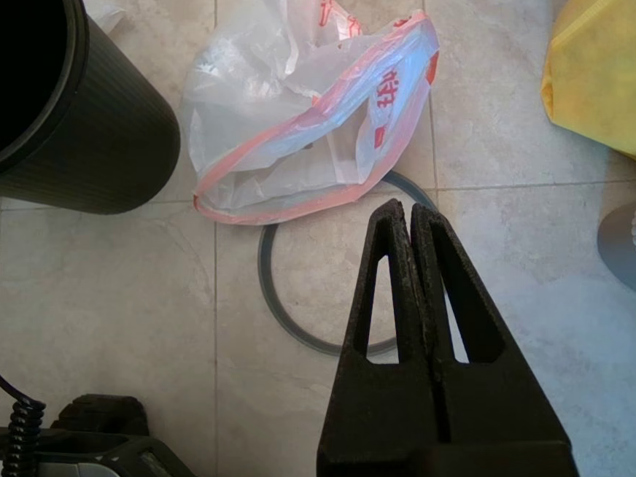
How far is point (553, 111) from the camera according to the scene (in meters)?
0.587

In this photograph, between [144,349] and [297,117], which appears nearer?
[297,117]

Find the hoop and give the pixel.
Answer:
[268, 278]

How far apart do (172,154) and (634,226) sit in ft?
1.952

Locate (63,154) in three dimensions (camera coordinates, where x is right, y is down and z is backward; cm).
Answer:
(-24.0, -8.0, -46.9)

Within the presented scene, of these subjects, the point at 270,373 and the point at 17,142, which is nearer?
the point at 17,142

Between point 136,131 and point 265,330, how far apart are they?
295mm

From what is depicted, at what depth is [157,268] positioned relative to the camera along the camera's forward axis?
673mm

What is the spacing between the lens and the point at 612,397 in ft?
1.841

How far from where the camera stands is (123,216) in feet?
2.261

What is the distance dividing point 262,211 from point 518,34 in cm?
44.2

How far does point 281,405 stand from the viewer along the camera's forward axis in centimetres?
62.4

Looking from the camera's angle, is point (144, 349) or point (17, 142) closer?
point (17, 142)

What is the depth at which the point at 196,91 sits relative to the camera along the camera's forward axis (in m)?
0.618

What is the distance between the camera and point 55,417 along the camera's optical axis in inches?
26.11

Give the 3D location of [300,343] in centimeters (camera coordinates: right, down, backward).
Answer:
(-2.1, 14.2, -63.1)

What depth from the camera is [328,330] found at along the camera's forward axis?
2.060ft

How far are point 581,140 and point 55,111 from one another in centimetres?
62.0
